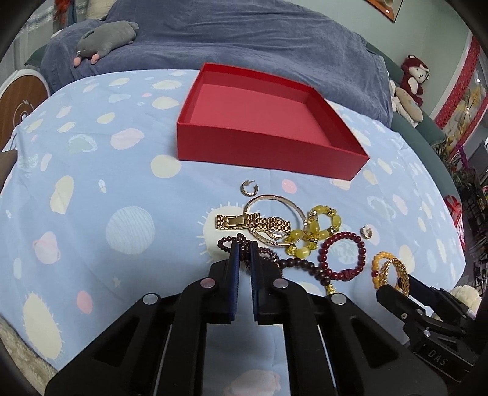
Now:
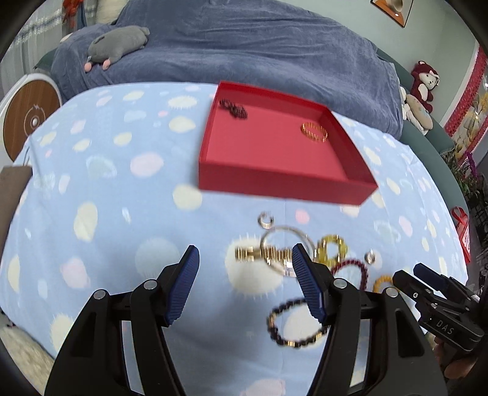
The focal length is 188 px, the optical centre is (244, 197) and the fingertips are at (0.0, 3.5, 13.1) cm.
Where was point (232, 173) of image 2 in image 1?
[212, 136]
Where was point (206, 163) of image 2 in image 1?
[184, 124]
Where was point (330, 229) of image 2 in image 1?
[320, 200]
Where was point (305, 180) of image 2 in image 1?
[291, 144]
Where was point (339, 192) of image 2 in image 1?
[329, 165]
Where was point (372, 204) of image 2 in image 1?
[364, 180]
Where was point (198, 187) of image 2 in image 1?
[177, 156]
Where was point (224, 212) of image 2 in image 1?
[203, 179]
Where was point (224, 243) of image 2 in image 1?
[202, 211]
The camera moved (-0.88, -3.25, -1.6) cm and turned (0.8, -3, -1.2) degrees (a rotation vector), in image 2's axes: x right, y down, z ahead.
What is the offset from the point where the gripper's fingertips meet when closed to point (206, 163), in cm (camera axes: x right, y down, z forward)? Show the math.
Same point in image 1: (184, 124)
Lens distortion: too large to triangulate
Depth by eye ≈ 17.9 cm
Right of the camera ≈ -3.8 cm
Down from the camera ≈ -3.4 cm
Offset = (right, down, depth) − fingertips = (-3.8, -3.4, 17.9) − (0.0, 3.5, 13.1) = (-3.8, -6.9, 4.8) cm
Between the fingers? no
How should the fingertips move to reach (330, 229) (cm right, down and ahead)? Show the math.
Same point in image 1: (320, 200)
Lens distortion: too large to triangulate
Depth by eye ≈ 22.0 cm
Right of the camera ≈ 11.0 cm
Down from the camera ≈ 4.0 cm
Offset = (right, down, depth) − fingertips = (11.0, 4.0, 22.0) − (0.0, 3.5, 13.1) = (11.0, 0.5, 8.9) cm
Between the fingers? no
